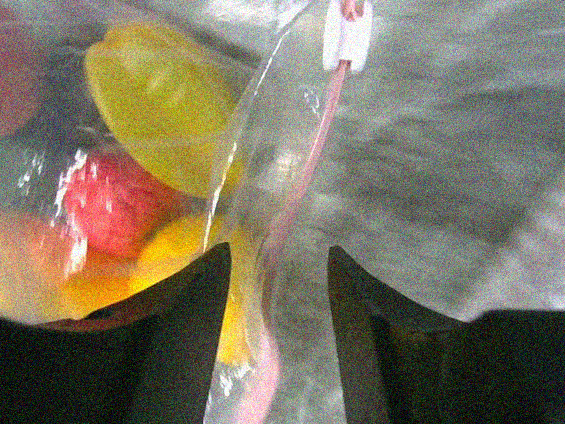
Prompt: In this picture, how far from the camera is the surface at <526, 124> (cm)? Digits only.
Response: 16.3

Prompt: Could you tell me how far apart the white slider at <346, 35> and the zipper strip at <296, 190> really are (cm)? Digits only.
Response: 8.7

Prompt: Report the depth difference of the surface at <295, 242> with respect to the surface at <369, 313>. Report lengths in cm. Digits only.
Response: 14.7

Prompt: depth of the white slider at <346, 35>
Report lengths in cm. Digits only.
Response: 17.3

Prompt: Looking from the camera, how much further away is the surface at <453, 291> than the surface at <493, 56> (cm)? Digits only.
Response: 4.5

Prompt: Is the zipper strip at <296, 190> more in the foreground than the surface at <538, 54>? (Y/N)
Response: N

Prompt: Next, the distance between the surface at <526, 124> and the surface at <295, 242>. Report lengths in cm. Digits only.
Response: 13.9

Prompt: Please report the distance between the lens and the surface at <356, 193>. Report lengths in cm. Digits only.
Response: 20.0

